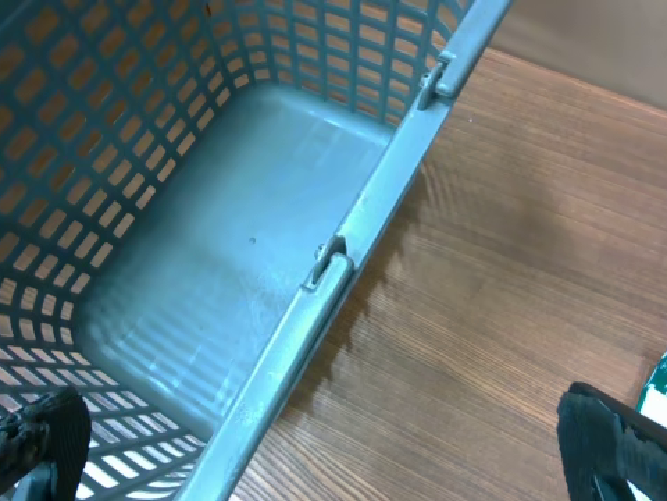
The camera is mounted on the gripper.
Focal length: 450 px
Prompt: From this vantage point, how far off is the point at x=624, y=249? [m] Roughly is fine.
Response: Roughly 0.46 meters from the viewpoint.

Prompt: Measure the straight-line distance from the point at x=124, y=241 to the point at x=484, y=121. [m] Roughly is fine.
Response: Just about 0.42 meters.

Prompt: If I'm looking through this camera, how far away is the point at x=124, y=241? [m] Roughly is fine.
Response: Estimated at 0.46 meters.

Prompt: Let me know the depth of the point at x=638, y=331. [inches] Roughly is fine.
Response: That's 17 inches.

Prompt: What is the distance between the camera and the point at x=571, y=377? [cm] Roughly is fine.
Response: It's about 42 centimeters away.

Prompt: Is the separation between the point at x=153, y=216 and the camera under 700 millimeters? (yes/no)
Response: Yes.

